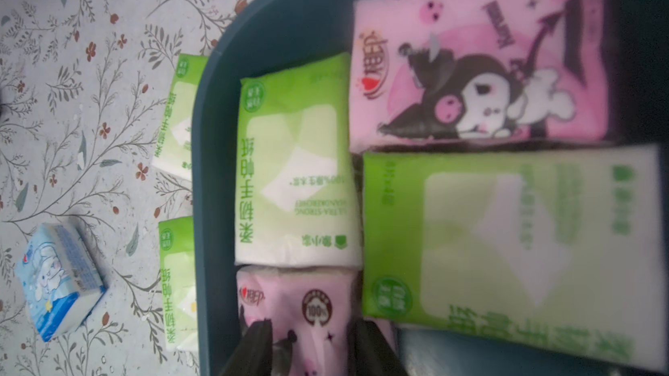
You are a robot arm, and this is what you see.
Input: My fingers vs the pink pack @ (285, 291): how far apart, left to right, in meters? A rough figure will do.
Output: left: 0.01 m
